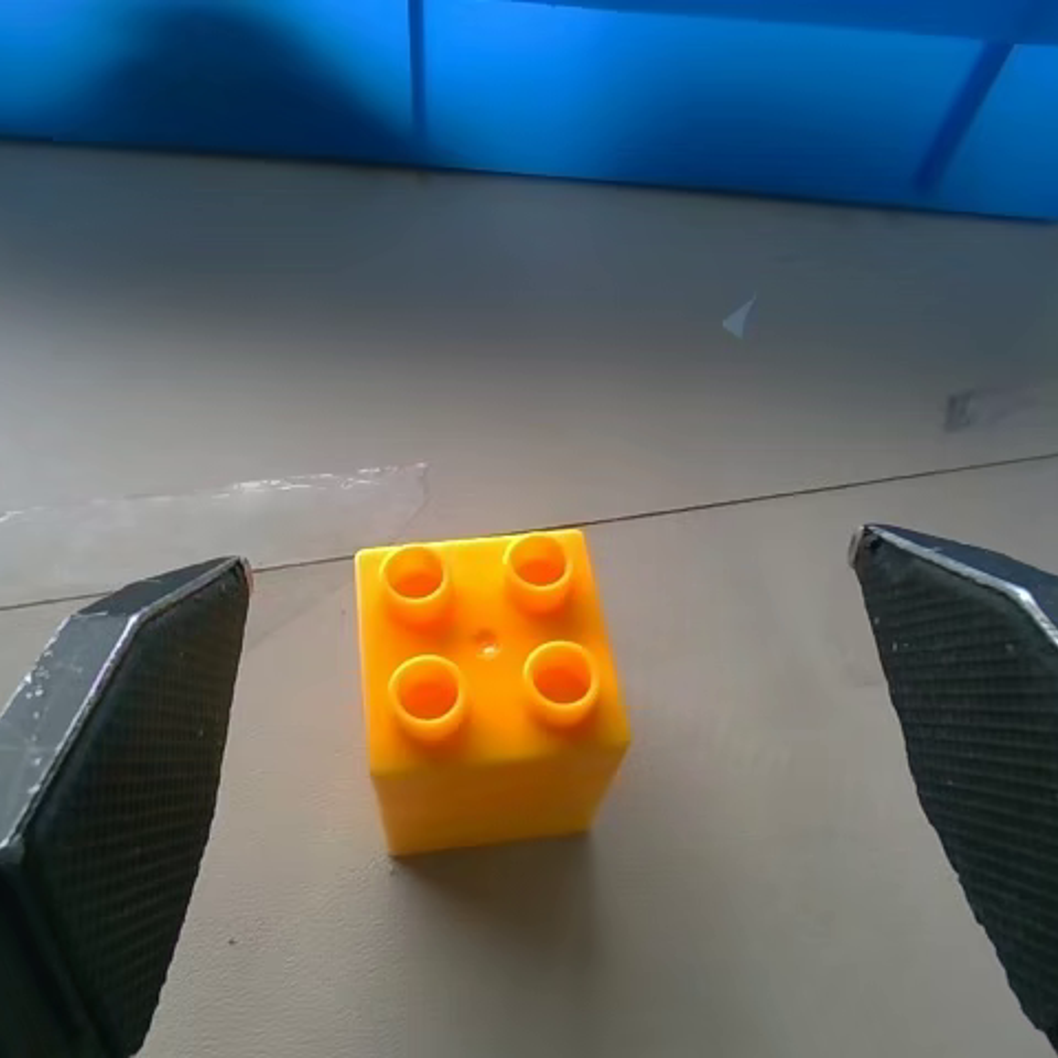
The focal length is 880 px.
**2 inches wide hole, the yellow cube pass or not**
yes

